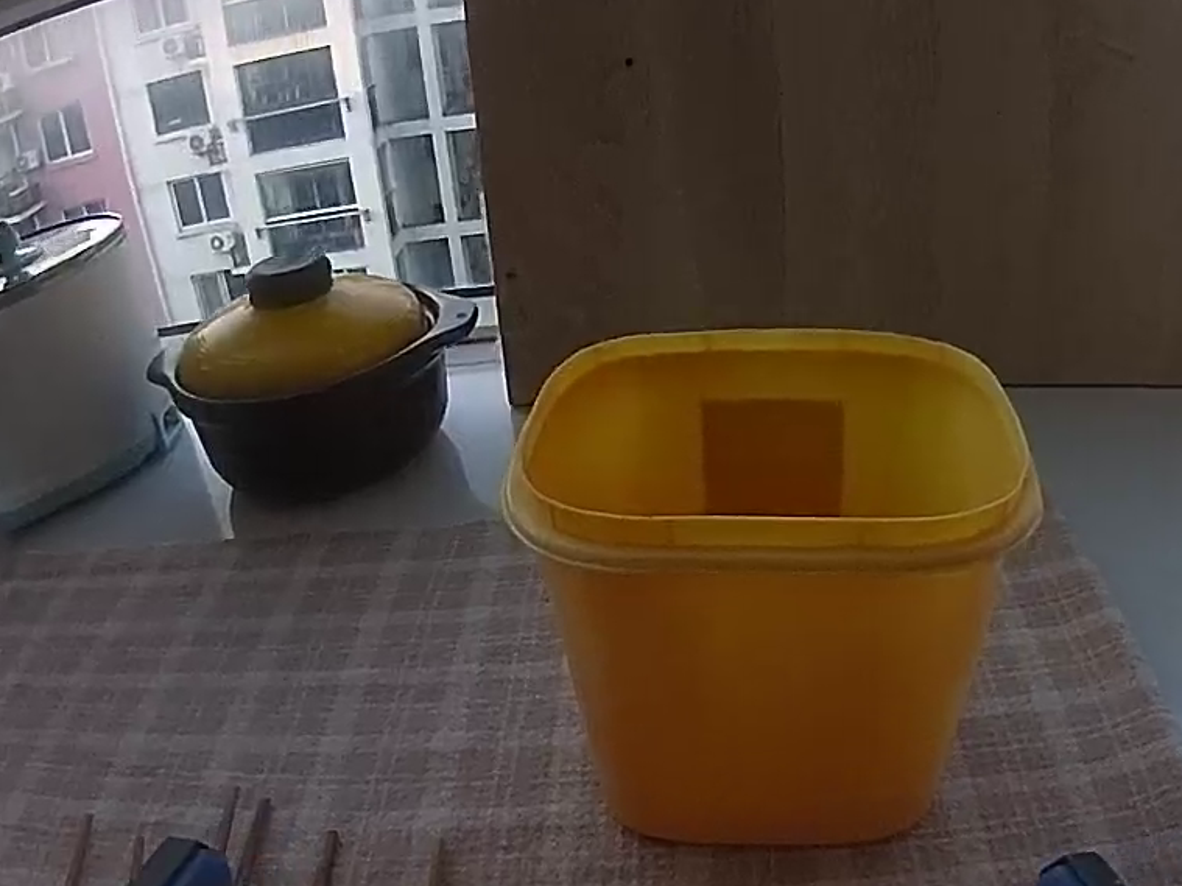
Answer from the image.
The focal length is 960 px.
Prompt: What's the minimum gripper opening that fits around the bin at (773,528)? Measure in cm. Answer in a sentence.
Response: The bin at (773,528) has a width of 11.8 centimeters.

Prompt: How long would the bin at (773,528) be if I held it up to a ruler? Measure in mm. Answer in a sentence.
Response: The real-world length of the bin at (773,528) comes to approximately 171 millimeters.

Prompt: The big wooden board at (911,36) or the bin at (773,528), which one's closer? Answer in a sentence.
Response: Looking at the bin at (773,528) and the big wooden board at (911,36), what sits nearer the lens is the bin.

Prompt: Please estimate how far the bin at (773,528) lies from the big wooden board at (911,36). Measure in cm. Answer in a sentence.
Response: Measured point to point, the bin at (773,528) and the big wooden board at (911,36) are 40.0 centimeters apart.

